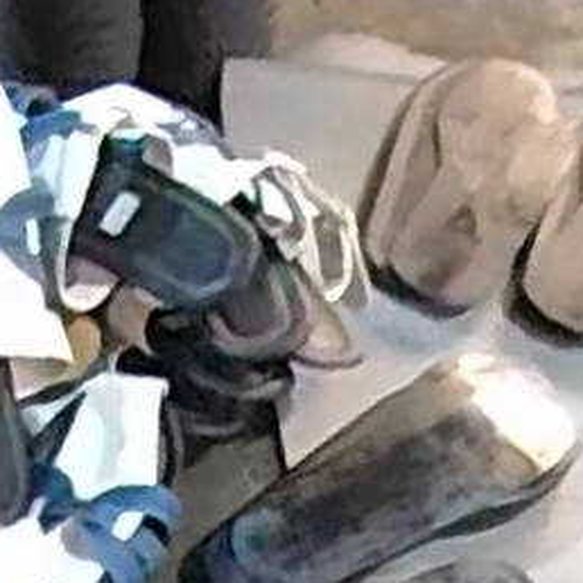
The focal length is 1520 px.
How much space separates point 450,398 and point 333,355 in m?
0.093

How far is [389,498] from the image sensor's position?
83.3cm

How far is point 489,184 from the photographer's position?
3.378 feet

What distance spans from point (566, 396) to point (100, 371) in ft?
0.939

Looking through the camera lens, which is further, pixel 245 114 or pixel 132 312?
pixel 245 114

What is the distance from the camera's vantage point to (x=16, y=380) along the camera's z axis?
81.1cm

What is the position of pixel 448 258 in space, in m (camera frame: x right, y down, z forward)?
(0.100, -0.021, 0.996)

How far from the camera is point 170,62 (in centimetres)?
103.3

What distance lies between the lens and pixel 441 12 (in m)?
1.209

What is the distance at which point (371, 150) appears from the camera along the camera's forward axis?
1.089 meters

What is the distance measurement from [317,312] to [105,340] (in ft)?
0.387

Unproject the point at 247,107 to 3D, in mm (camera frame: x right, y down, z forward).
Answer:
(-31, -130, 1078)

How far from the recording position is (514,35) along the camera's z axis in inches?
47.14

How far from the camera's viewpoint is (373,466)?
85.5 cm

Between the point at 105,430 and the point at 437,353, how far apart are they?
228 mm

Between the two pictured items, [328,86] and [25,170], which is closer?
[25,170]

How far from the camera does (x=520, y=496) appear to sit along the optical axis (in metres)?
0.863

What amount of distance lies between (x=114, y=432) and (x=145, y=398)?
0.082 feet

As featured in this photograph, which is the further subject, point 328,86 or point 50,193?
point 328,86

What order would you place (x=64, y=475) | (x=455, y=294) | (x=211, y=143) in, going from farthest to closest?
(x=455, y=294)
(x=211, y=143)
(x=64, y=475)

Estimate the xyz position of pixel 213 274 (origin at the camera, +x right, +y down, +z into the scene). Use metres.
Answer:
(-0.041, -0.009, 0.806)

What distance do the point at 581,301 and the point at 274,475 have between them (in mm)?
236

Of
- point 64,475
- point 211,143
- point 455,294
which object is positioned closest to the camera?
point 64,475
